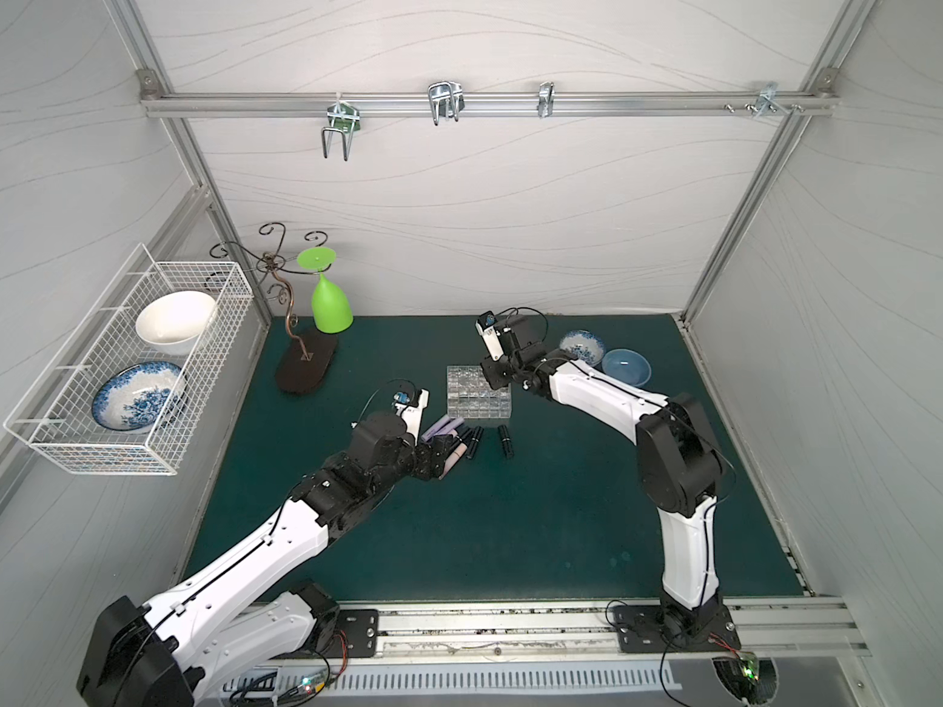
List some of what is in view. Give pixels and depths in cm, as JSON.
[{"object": "aluminium base rail", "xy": [409, 635], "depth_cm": 75.7}, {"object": "green plastic goblet", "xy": [332, 313], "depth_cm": 94.4}, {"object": "dark metal cup stand", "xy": [302, 369], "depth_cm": 110.1}, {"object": "right black cable", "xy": [606, 610], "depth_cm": 74.4}]
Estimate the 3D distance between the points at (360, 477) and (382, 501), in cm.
11.5
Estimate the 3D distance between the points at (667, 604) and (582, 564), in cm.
17.2
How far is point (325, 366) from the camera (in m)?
1.104
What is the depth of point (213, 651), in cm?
49.1
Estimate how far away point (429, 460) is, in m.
0.689
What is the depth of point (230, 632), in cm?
52.9
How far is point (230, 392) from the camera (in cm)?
108.0
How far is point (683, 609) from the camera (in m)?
0.648
